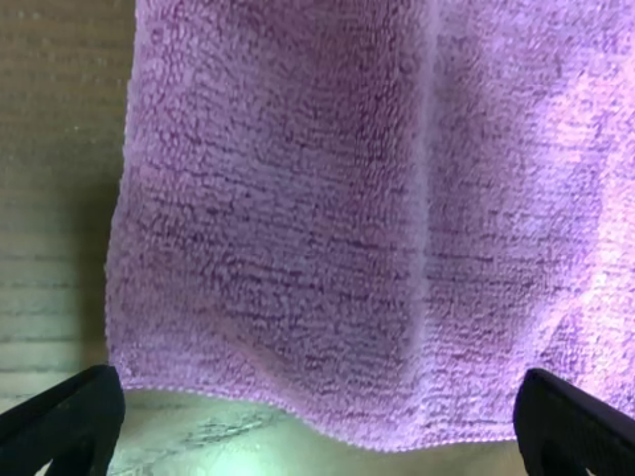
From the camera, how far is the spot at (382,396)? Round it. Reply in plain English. Roughly 13 cm.
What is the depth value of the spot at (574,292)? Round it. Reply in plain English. Its depth is about 14 cm.
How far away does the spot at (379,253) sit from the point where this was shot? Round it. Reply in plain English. Close to 13 cm.
